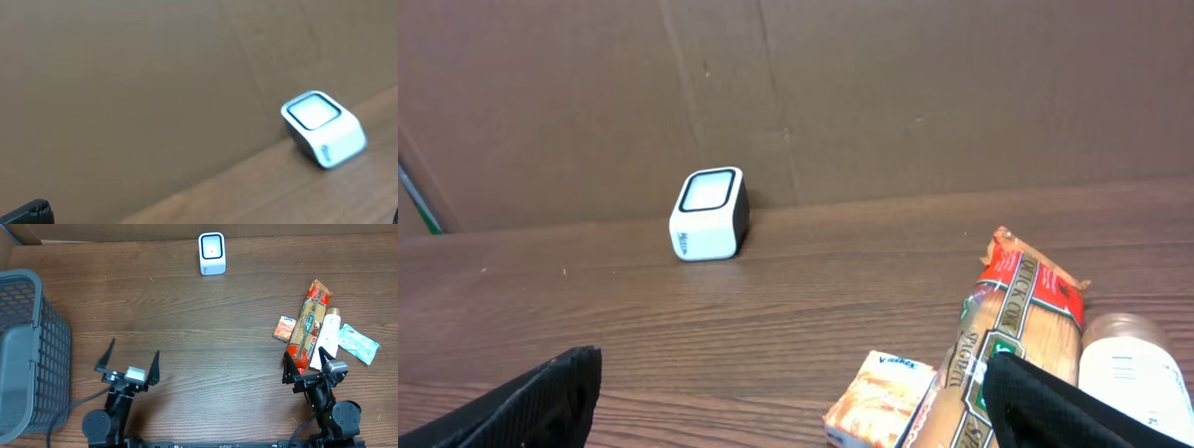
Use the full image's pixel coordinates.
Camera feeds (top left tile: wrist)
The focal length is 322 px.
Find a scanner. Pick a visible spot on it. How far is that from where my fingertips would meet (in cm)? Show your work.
Where the fingertips would meet: at (214, 218), depth ≈ 9.5 cm
Scanner: at (324, 127), depth ≈ 52.5 cm
Forward = object depth − fingertip depth = 52.5 − 9.5 = 43.0 cm
Right of the fingertips ≈ 17.5 cm
Down from the fingertips ≈ 0.4 cm
Distance = √(forward² + right² + down²) = √(43.0² + 17.5² + 0.4²) = 46.4 cm
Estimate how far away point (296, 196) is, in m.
0.498
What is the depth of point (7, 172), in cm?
63.3
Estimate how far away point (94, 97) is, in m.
0.615
